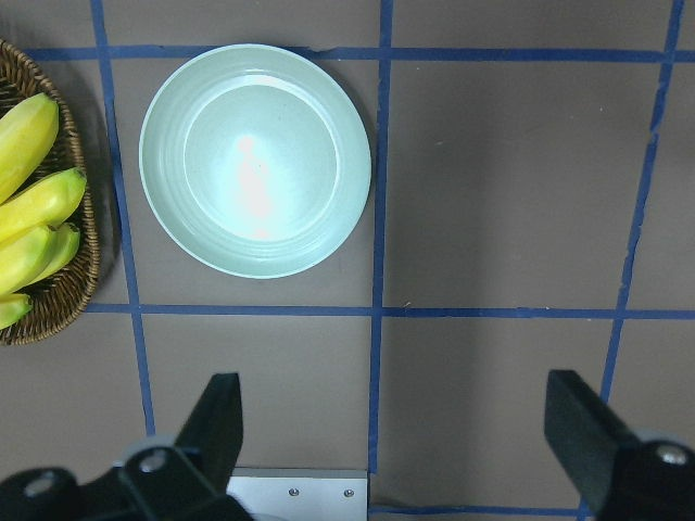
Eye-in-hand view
1. how far left-right is the pale mint plate at (256,162) relative to the hand
Options: 106mm left | 106mm right
106mm left
2. The pale mint plate at (256,162) is how far from the camera?
Options: 1114mm | 451mm | 709mm
451mm
3. you need to point at the pale mint plate at (256,162) - up or down in your camera picture?
Options: up | down
up
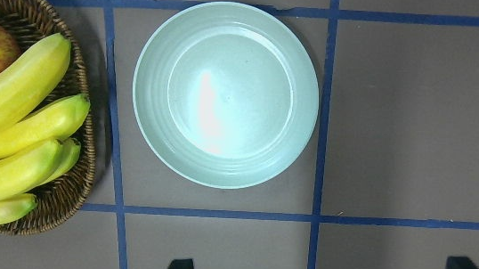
4. how far left-right is the pale mint plate at (225,90) relative to the hand
Options: 88mm left | 88mm right
88mm left
5. The pale mint plate at (225,90) is how far from the camera?
Options: 155mm | 459mm | 222mm | 320mm
459mm
6. you need to point at the pale mint plate at (225,90) - up or down in your camera picture?
Options: up | down
up
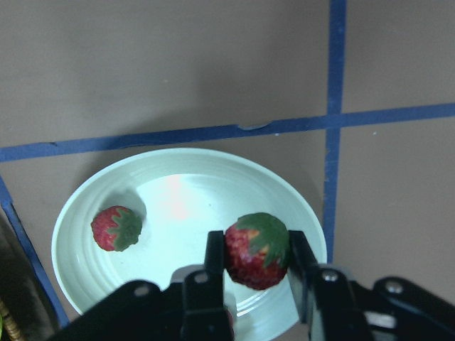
7. how far left-right is the pale mint plate at (187,192) relative to the hand
Options: 45mm right | 45mm left
45mm left
8. The pale mint plate at (187,192) is how far from the camera?
Options: 135mm | 236mm
236mm
